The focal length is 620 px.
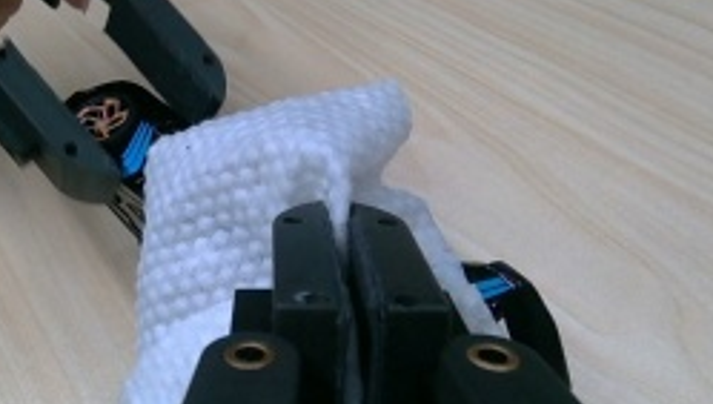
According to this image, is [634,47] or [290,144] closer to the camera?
[290,144]

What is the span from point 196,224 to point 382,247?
30 millimetres

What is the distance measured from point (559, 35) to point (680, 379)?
0.149 m

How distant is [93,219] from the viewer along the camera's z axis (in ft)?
0.725

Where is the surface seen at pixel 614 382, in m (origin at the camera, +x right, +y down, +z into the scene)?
(0.064, 0.046, 0.167)

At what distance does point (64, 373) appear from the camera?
7.06 inches

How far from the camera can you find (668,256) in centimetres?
19.1

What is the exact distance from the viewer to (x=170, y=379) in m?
0.088

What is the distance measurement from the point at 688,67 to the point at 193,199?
21.4 cm

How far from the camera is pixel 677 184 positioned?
0.208 metres

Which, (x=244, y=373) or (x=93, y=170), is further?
(x=93, y=170)

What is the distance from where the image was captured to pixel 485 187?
0.703ft

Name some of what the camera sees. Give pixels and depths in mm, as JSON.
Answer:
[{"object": "white textured wipe", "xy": [221, 210], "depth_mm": 95}]

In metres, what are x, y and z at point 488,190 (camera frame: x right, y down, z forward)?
(0.042, -0.004, 0.214)

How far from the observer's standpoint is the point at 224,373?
62mm

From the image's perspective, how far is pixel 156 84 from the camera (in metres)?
0.164

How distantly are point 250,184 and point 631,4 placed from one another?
235mm

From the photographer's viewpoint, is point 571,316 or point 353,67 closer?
point 571,316
